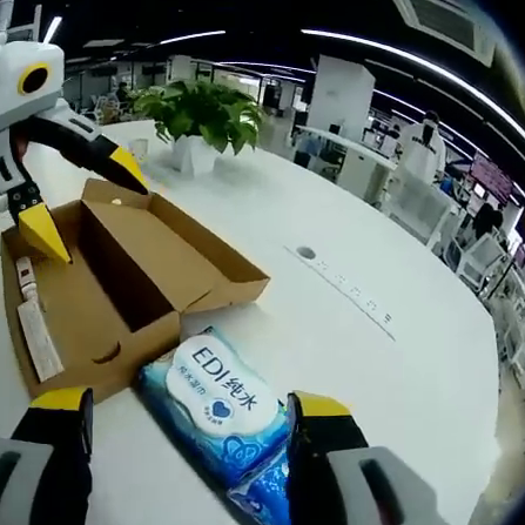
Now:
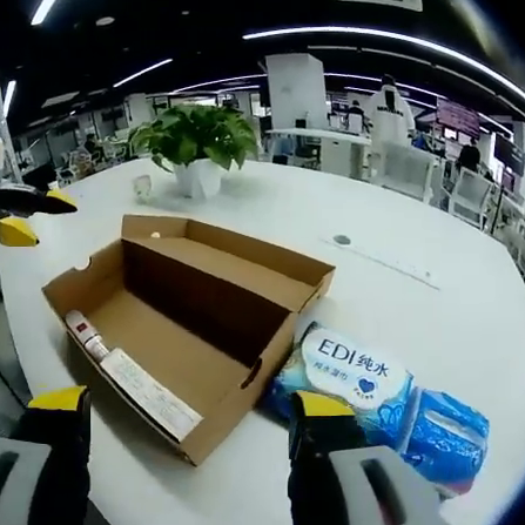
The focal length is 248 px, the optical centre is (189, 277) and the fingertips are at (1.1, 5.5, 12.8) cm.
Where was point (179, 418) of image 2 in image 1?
[48, 366]
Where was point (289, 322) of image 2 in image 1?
[168, 319]
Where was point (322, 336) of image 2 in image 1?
[204, 343]
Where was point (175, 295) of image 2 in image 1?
[107, 263]
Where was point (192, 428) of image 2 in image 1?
[54, 377]
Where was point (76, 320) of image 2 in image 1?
[23, 265]
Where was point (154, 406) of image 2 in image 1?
[38, 351]
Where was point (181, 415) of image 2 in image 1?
[51, 364]
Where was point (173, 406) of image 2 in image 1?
[49, 356]
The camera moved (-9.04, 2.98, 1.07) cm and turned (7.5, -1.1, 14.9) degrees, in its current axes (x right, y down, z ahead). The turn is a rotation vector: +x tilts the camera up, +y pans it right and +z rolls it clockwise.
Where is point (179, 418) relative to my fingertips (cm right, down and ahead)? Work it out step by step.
In image 1: (48, 366)
Lens distortion: too large to triangulate
Depth ≈ 17.2 cm
Right of the camera ≈ -0.8 cm
Down from the camera ≈ 11.1 cm
From the fingertips = (right, down, depth) - fingertips = (-0.8, 11.1, 17.2) - (1.1, 5.5, 12.8) = (-1.9, 5.6, 4.4) cm
Would the fingertips close on that exact spot? no
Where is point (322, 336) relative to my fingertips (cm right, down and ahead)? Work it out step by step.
In image 1: (204, 343)
Lens distortion: too large to triangulate
Depth ≈ 21.2 cm
Right of the camera ≈ 12.9 cm
Down from the camera ≈ 5.8 cm
From the fingertips = (right, down, depth) - fingertips = (12.9, 5.8, 21.2) - (1.1, 5.5, 12.8) = (11.8, 0.3, 8.4) cm
Would the fingertips close on that exact spot? no
